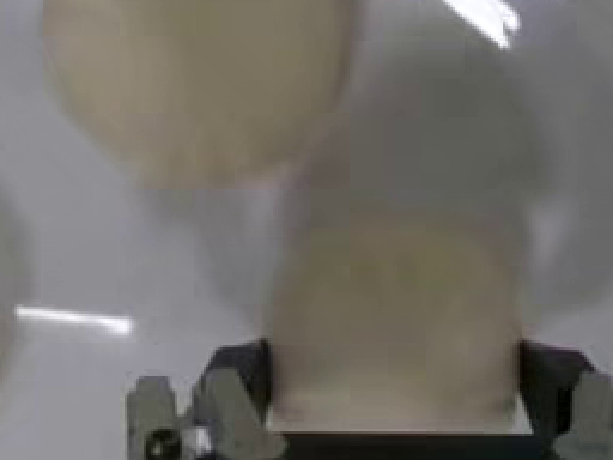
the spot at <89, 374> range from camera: 250 mm
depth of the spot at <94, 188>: 244 mm
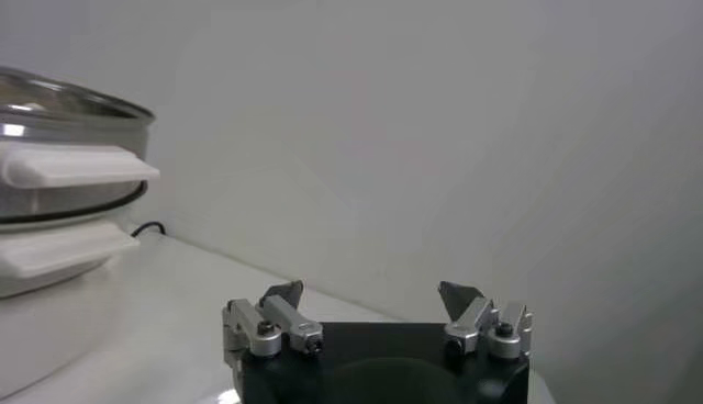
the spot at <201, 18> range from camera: 546 mm
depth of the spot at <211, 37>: 547 mm
